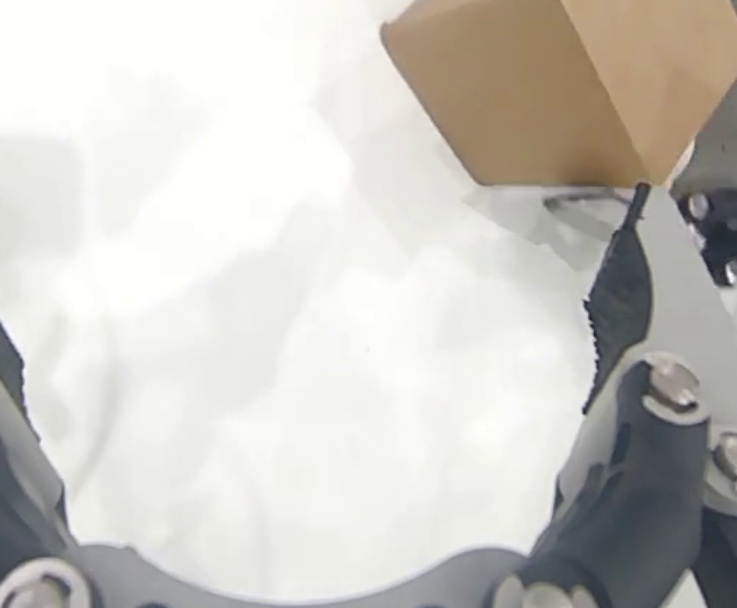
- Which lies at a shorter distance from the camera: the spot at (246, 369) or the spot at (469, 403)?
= spot at (246, 369)
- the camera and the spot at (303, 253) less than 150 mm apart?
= No.
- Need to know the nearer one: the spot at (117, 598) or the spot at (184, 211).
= spot at (117, 598)
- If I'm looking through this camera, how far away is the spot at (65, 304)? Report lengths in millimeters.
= 195
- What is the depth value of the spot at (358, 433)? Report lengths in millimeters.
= 264
